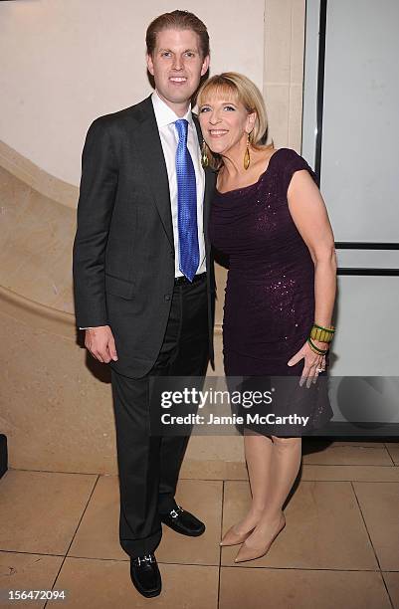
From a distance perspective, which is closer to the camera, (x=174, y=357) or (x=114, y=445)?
(x=174, y=357)

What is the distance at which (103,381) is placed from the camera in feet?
10.9

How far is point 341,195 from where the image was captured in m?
3.44

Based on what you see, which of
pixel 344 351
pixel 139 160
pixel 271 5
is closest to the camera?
pixel 139 160

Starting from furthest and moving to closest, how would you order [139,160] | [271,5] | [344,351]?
[344,351], [271,5], [139,160]

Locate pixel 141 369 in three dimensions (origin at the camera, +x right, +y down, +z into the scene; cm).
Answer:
(-20, 23, 257)

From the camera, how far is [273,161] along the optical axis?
8.05 feet

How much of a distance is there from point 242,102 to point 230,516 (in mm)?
1719

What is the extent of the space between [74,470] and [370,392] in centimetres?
153

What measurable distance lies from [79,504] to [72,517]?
109 mm

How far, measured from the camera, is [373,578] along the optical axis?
2691 millimetres

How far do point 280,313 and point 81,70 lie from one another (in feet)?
4.79

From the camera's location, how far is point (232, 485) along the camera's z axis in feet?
11.0

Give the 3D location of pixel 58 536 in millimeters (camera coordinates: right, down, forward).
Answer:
(-573, 941, 2945)

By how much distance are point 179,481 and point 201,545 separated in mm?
523

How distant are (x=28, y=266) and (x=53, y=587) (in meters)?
1.42

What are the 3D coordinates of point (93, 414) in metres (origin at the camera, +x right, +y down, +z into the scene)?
(-0.49, 0.51, 3.36)

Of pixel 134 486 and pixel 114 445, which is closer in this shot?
pixel 134 486

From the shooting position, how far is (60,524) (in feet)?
9.94

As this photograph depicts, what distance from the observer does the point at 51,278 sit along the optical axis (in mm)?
3348

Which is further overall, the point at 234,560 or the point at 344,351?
the point at 344,351

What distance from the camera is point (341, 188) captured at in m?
3.43

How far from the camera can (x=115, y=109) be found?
3203 millimetres
